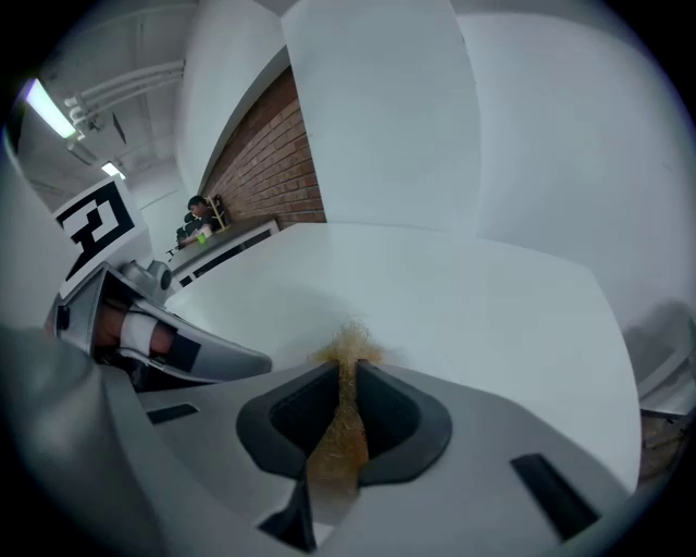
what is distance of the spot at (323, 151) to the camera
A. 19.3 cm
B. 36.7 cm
B
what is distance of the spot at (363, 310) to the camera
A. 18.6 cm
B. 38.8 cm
A
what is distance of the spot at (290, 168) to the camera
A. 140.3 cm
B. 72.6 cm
B
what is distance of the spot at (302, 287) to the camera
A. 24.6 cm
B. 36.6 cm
A
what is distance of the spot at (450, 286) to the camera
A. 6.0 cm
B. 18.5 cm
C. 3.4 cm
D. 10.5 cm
B
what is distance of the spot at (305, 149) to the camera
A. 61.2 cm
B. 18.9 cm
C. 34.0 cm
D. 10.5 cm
A
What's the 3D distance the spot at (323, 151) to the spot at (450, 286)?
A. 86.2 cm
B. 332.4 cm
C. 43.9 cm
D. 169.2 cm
C
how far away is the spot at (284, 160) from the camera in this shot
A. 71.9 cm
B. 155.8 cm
A
